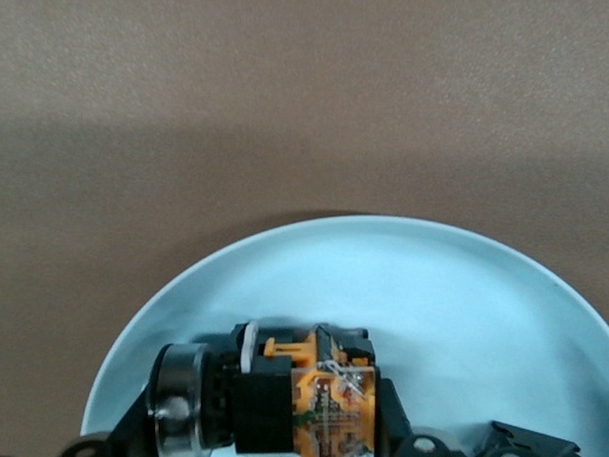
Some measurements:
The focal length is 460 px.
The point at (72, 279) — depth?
Roughly 156 mm.

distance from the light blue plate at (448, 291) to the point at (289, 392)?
Roughly 61 mm.

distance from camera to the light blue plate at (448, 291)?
Roughly 148 mm.

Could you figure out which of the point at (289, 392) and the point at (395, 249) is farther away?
The point at (395, 249).

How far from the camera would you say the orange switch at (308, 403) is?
Roughly 125 mm.

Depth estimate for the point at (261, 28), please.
Roughly 138 mm.

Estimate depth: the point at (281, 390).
Roughly 123 mm.

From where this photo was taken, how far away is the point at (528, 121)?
Roughly 141 mm.

